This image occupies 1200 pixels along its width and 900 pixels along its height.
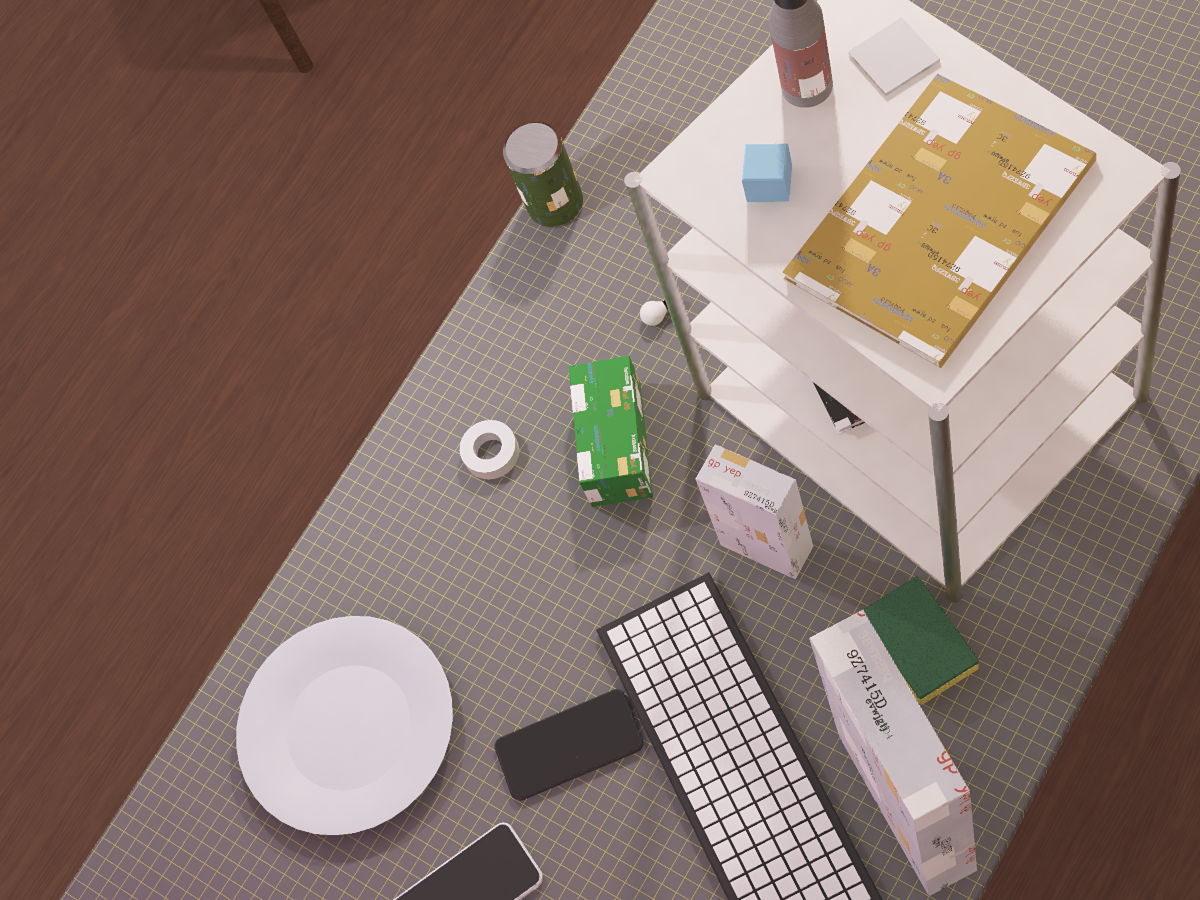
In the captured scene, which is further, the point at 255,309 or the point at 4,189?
the point at 4,189

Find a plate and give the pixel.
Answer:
[344,725]

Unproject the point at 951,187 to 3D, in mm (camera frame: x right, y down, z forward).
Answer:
(292, -218, 1596)

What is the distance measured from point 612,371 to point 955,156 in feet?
1.721

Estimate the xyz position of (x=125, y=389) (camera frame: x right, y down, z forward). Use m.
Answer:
(-0.797, -0.102, 3.222)

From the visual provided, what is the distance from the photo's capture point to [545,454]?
206.6 cm

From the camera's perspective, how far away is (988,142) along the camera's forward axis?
5.270 ft

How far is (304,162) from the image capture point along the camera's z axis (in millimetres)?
3342

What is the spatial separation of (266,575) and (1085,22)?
1538mm

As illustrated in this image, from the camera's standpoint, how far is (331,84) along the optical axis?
3401 mm

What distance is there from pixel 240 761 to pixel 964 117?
3.180ft

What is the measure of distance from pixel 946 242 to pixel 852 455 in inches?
12.43

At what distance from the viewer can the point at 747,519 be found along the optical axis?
185.5cm

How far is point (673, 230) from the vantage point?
7.052ft

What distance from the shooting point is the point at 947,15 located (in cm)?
219.5

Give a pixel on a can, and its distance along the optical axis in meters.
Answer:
(543, 174), 2.081 meters

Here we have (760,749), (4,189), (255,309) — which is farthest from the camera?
(4,189)

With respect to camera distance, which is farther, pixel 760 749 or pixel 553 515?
pixel 553 515

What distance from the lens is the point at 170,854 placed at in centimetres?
196.3
